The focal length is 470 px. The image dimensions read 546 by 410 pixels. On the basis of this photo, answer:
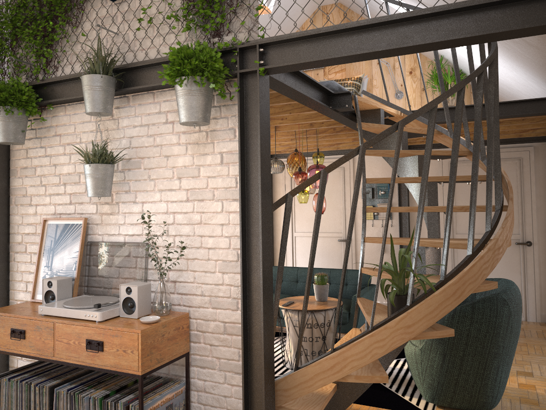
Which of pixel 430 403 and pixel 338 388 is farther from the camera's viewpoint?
pixel 430 403

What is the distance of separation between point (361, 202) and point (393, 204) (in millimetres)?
486

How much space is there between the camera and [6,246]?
11.8ft

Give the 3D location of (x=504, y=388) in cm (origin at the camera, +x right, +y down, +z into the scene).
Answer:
(175, 154, 357)

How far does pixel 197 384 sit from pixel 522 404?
8.56 feet

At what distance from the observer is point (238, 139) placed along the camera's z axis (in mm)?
2769

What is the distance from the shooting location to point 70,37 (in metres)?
3.38

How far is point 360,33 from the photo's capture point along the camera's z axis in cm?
243

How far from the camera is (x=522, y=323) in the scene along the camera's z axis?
6110 millimetres

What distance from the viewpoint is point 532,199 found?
624cm

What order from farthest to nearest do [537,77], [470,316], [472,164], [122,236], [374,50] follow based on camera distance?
[537,77] → [470,316] → [122,236] → [472,164] → [374,50]

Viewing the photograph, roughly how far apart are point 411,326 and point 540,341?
12.1 ft

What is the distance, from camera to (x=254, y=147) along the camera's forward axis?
2674 mm

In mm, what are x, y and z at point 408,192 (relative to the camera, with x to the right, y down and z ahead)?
(1966, 110, 6871)

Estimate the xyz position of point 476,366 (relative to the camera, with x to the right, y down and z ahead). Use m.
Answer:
(1.50, 1.33, 3.48)

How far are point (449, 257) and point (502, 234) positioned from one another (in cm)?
399

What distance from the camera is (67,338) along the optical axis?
8.80 ft

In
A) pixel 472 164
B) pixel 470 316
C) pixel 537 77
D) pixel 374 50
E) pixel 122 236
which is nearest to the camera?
pixel 374 50

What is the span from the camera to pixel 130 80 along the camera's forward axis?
308 cm

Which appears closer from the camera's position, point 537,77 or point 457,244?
point 457,244

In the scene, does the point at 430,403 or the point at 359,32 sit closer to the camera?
the point at 359,32

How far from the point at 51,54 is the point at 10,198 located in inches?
44.9

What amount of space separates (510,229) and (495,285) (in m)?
0.40
